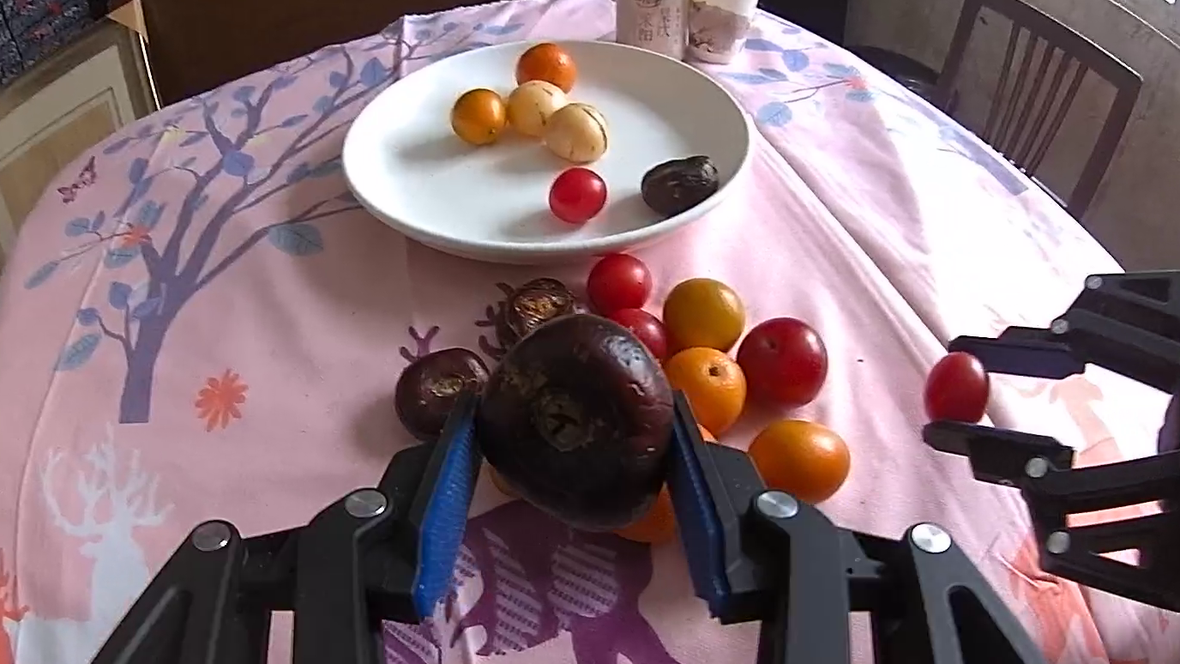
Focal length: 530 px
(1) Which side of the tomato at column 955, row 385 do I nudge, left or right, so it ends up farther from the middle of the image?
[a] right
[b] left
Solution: [b]
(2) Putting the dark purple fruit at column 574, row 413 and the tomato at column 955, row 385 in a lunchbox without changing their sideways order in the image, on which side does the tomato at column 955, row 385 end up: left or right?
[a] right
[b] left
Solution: [a]
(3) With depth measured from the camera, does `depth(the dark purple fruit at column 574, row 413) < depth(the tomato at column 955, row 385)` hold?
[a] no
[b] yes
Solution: [b]
